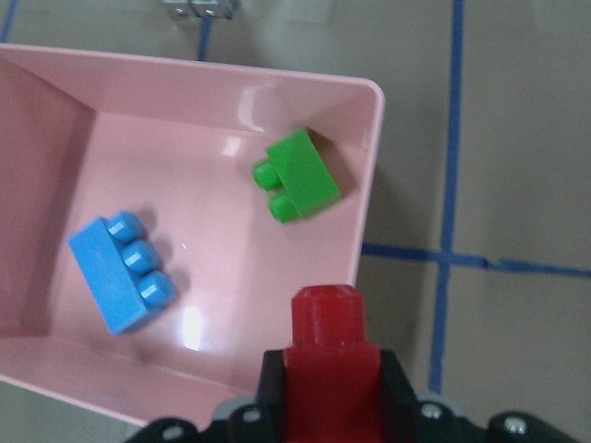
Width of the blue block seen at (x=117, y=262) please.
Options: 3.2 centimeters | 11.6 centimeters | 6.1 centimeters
6.1 centimeters

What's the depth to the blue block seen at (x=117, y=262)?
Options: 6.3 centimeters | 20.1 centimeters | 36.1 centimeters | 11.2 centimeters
36.1 centimeters

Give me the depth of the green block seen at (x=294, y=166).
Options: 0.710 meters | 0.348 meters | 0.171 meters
0.348 meters

